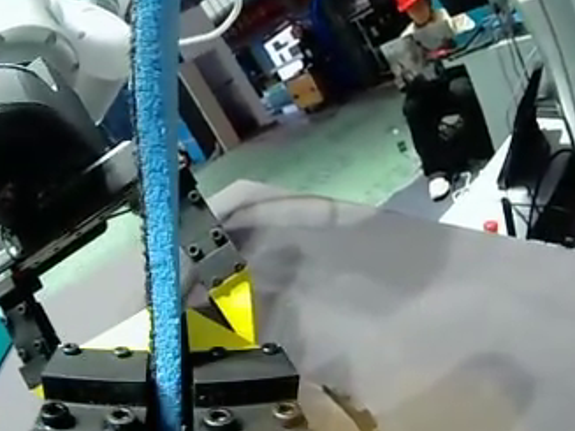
> Let me know the depth of the insole at pixel (162, 108). Reply in plain English.
From where the picture was taken, the insole at pixel (162, 108) is about 6.2cm away.
> Taking 300cm as the threshold, is the spot at (206, 94) beyond it from the camera? (Y/N)
Y
> camera to the spot at (250, 405) distance pls
Reply in plain English.
Along the camera's viewing axis, the spot at (250, 405) is 7.8cm out.
> Find the distance between the spot at (218, 125) and the insole at pixel (162, 108). Reply in plain English.
In the real scene, the spot at (218, 125) and the insole at pixel (162, 108) are separated by 596.7cm, point to point.
> what is distance of the spot at (88, 229) to the camera
Reply in plain English.
Looking through the camera, the spot at (88, 229) is about 16.6cm away.
> Given the spot at (218, 125) and the spot at (282, 328), return the one closer to the camera. Reply in plain English.
Depth-wise, of the spot at (218, 125) and the spot at (282, 328), the nearer is the spot at (282, 328).
> the depth at the spot at (43, 233)? Reply in plain English.
From the viewpoint of this photo, the spot at (43, 233) is 15.4cm away.
